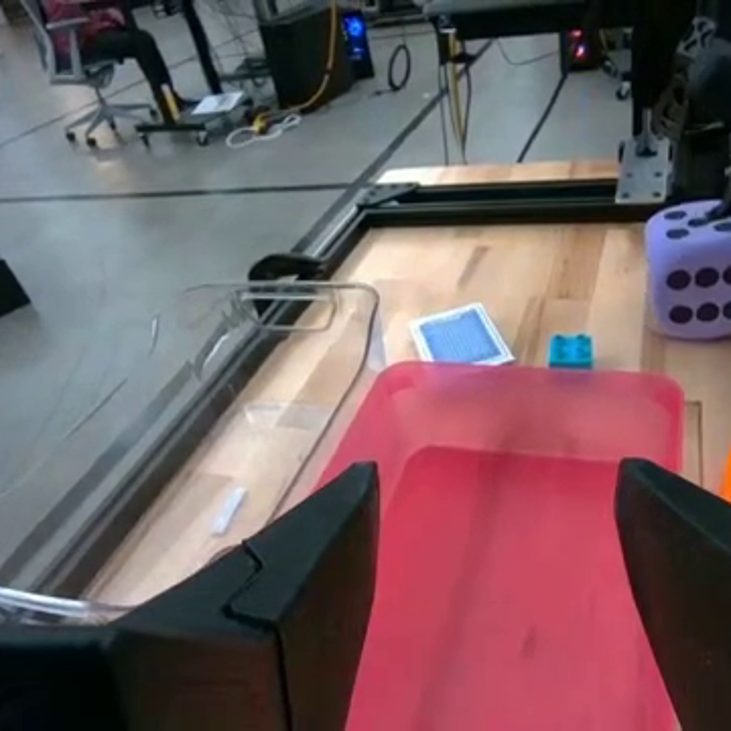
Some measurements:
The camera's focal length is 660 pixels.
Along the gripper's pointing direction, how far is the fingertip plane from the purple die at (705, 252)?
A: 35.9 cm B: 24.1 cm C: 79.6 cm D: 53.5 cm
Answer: A
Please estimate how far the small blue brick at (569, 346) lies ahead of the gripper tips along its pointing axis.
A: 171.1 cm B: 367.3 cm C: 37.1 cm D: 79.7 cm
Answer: C
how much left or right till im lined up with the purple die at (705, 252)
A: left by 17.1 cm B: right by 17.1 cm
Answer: B
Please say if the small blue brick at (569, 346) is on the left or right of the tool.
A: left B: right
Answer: B
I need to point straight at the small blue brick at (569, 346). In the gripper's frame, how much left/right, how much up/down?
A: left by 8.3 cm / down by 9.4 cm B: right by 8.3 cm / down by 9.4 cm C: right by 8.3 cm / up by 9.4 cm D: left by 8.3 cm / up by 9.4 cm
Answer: B
